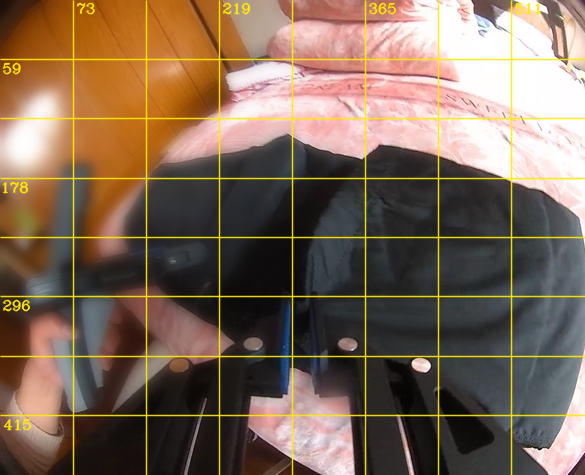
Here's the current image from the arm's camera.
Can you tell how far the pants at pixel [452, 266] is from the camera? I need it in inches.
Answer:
6.1
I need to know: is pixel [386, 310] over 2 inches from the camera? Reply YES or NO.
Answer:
YES
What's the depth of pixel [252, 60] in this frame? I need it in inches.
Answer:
73.4
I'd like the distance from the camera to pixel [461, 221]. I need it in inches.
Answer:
6.8
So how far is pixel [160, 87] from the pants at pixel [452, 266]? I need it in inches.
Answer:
77.3
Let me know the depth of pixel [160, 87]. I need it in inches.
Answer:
51.5
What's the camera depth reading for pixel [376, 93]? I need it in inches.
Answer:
16.3
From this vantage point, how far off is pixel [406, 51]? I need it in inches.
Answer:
15.5
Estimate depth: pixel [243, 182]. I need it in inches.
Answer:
10.9
